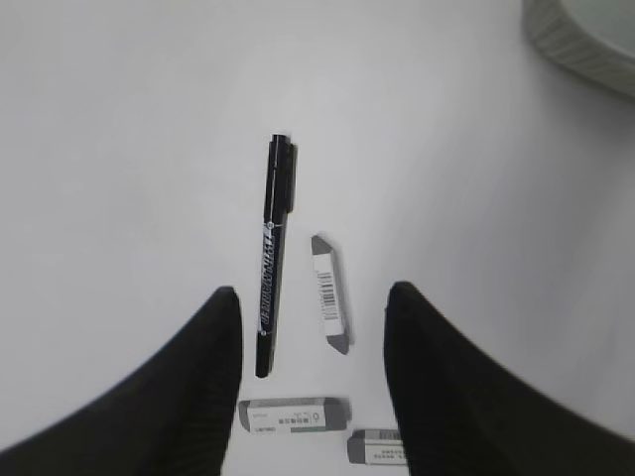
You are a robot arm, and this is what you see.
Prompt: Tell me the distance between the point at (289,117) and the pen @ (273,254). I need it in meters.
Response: Approximately 0.075m

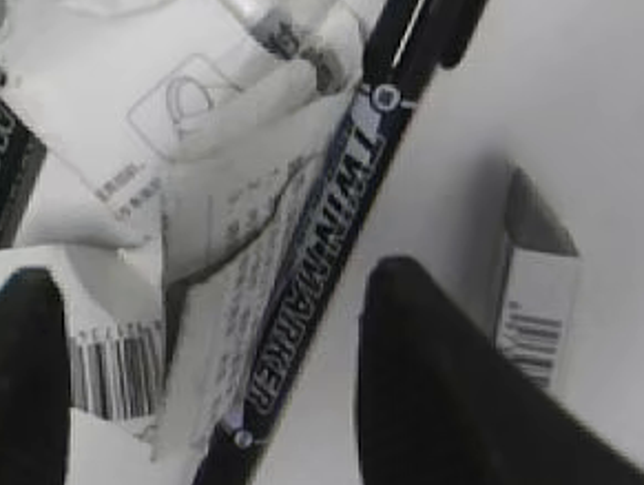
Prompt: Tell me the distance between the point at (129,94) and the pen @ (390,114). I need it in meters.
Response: Approximately 0.040m

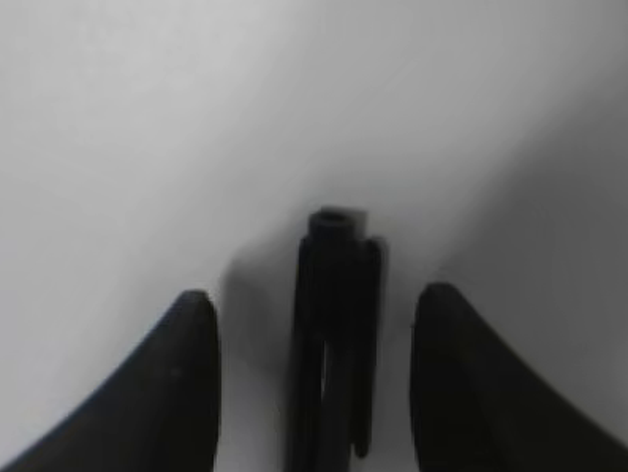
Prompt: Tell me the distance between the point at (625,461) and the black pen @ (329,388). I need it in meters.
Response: Approximately 0.054m

